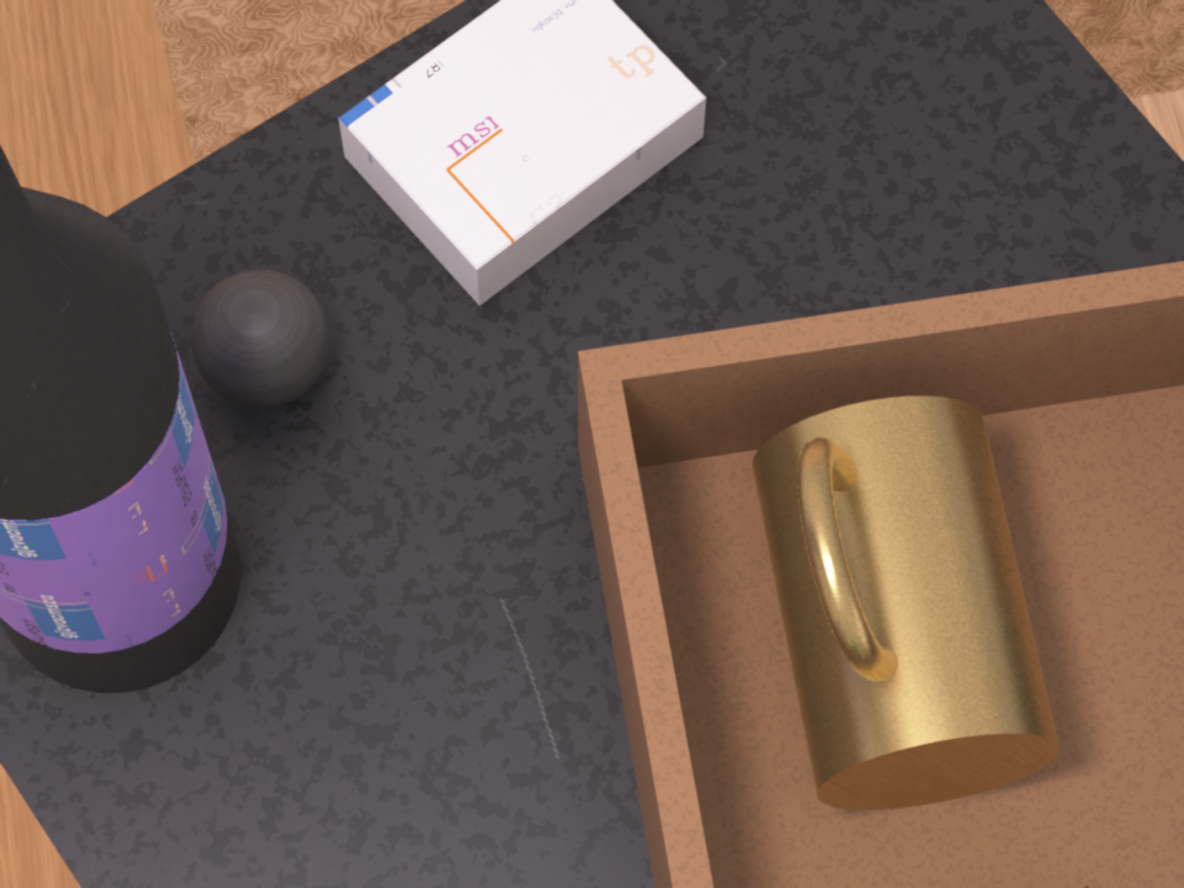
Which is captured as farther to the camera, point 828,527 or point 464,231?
point 464,231

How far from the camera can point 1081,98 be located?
97.0 centimetres

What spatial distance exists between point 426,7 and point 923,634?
63.3cm

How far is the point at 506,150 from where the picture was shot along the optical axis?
93.1cm

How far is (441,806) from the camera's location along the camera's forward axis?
0.881 meters

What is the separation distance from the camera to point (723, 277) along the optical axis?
37.23 inches

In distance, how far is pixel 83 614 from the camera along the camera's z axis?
2.703ft

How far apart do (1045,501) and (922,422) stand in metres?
0.082

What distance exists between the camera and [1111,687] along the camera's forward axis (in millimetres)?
892

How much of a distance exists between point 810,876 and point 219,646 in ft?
0.630

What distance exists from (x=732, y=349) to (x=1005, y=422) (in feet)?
0.377

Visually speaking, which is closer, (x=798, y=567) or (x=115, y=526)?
(x=115, y=526)

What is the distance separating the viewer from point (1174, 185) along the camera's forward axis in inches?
37.74

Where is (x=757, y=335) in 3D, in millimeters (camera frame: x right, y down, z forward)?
(48, -31, 856)

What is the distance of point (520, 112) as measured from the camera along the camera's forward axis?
936 millimetres

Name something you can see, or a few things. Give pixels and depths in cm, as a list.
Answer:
- box [521,133]: 93.3 cm

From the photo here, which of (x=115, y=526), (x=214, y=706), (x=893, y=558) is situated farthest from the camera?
(x=214, y=706)

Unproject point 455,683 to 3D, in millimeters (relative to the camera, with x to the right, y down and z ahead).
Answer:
(-41, 73, 895)
